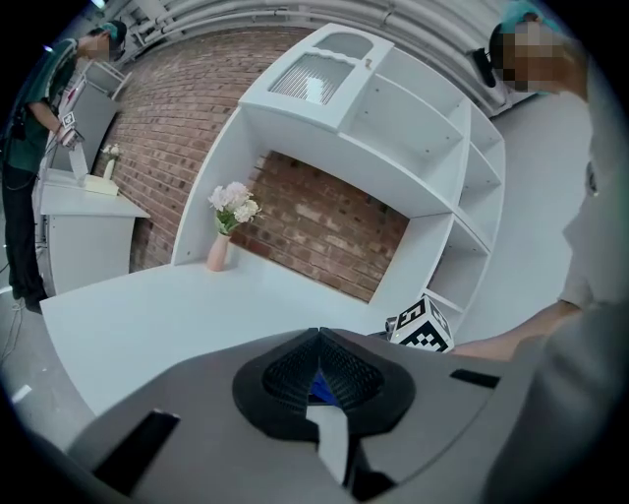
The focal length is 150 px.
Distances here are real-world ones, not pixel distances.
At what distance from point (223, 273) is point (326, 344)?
50.5 centimetres

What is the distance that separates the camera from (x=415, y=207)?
46.6 cm

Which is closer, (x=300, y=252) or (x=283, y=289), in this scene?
(x=283, y=289)

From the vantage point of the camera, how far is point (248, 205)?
0.39m

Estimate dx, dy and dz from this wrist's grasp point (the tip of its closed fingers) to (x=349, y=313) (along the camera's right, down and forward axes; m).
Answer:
(0.125, 0.202, 0.502)

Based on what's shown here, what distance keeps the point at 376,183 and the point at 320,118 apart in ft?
0.88

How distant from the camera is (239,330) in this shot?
10.98 inches

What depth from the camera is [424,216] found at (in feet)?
1.59

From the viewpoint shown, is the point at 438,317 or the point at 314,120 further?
the point at 314,120

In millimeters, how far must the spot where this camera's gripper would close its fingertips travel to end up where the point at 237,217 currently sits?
367

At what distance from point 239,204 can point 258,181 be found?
308mm

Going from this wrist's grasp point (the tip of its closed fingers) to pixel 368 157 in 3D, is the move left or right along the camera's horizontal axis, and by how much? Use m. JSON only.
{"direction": "right", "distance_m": 0.125}

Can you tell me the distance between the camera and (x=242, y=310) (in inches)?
13.63

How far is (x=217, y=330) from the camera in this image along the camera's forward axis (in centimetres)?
24.6

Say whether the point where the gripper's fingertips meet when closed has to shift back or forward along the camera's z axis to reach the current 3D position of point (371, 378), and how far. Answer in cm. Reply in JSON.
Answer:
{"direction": "back", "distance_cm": 5.2}

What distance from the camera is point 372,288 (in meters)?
0.70

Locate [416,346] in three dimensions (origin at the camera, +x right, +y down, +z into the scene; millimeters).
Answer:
(125, 118, 154)

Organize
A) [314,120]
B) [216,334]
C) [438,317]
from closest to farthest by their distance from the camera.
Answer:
[438,317], [216,334], [314,120]

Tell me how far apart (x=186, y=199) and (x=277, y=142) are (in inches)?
22.73

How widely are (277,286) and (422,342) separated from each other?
52.6cm

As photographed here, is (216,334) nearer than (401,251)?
Yes

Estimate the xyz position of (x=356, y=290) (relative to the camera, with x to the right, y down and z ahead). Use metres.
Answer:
(0.183, 0.176, 0.698)

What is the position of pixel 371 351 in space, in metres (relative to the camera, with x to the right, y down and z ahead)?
(0.029, 0.054, 0.072)

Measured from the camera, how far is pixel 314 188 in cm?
62.5

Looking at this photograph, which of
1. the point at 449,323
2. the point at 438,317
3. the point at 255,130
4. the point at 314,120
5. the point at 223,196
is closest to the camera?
the point at 438,317

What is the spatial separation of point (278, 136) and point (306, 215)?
32.7 centimetres

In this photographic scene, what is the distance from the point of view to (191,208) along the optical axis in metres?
0.33
